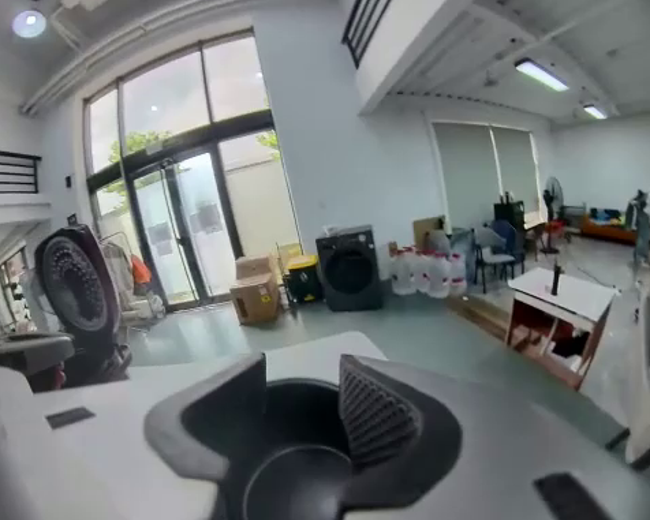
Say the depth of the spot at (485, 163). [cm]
305.8cm

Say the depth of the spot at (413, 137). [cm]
271.7cm

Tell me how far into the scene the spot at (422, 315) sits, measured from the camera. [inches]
74.0in

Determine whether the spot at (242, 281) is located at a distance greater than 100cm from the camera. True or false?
true

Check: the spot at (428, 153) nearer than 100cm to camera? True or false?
false

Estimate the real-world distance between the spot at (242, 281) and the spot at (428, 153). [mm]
3265mm

